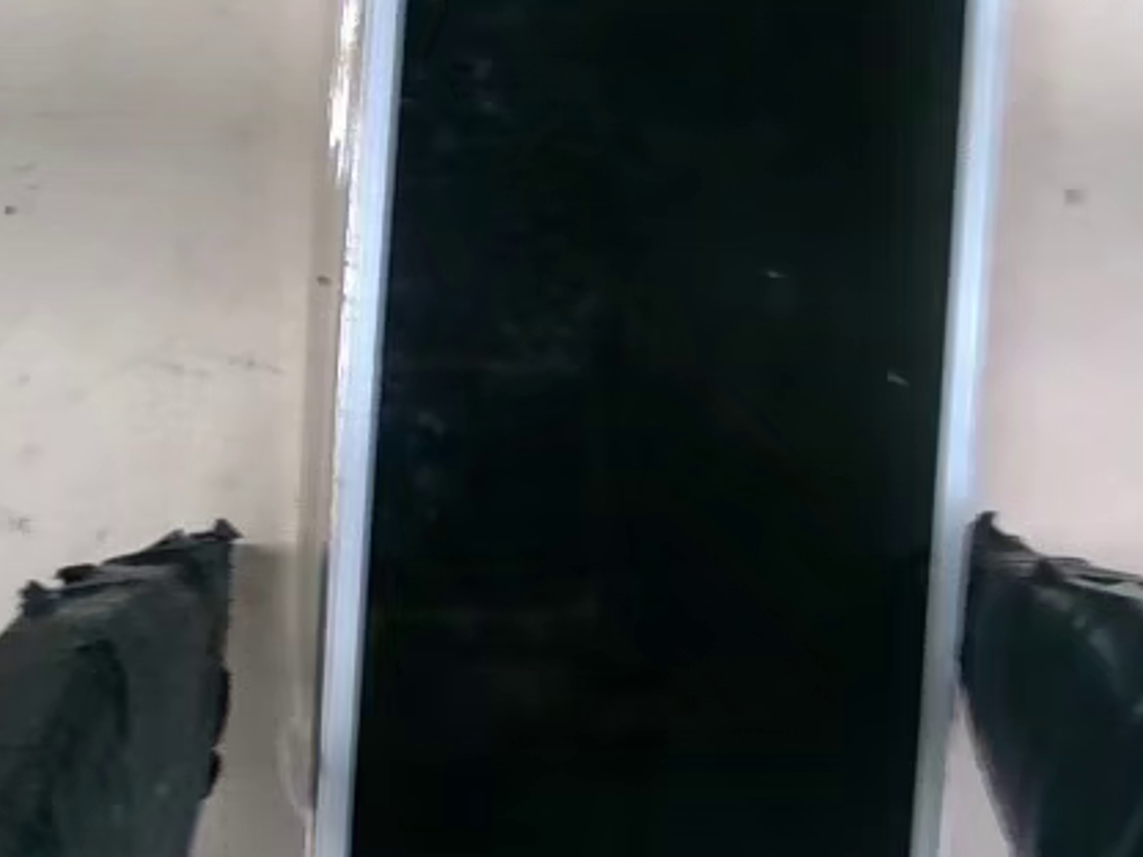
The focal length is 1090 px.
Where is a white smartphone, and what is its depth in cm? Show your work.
Location: (671, 174)
Endpoints: (334, 447), (967, 493)
Apparent span = √((967 - 334)² + (493 - 447)²) = 635 px
True span ≈ 5.5 cm
Distance from the camera = focal length · true span / apparent span = 1090 · 5.5 / 635 = 9.4 cm
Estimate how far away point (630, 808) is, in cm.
9.5
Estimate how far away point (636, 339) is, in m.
0.092
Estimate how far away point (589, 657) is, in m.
0.094
